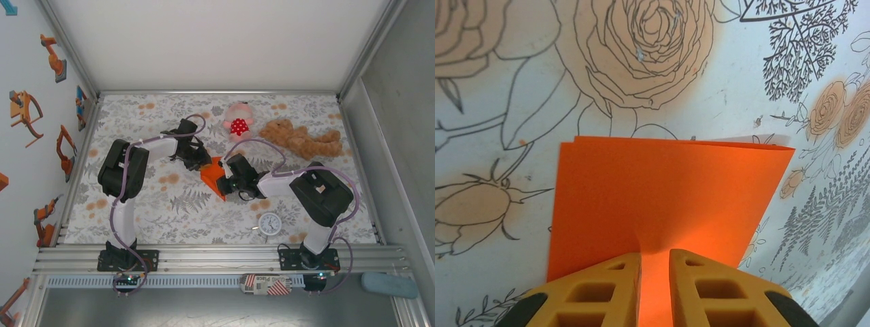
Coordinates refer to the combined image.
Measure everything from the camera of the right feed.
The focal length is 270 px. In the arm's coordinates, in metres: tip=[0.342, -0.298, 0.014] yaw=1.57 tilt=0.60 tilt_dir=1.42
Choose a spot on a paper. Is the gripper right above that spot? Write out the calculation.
Paper: at (666, 184)
Where the gripper would land: (650, 258)
Gap right in the image ≈ 0.006 m
Gap up in the image ≈ 0.029 m
Image right, in the arm's axes = (cos(yaw), sin(yaw)) = (cos(1.57), sin(1.57)) = (0.001, 1.000)
Image up, in the arm's axes = (-sin(yaw), cos(yaw)) = (-1.000, 0.001)
Move = gap right × image right + gap up × image up = 0.006 × (0.001, 1.000) + 0.029 × (-1.000, 0.001) = (-0.029, 0.006) m
Goal = tip + move = (0.342, -0.298) + (-0.029, 0.006) = (0.313, -0.292) m
Length of the move = √((-0.029)² + 0.006²) = 0.030 m
Lined up (within 0.02 m)? 0.030 ≥ 0.02, so no
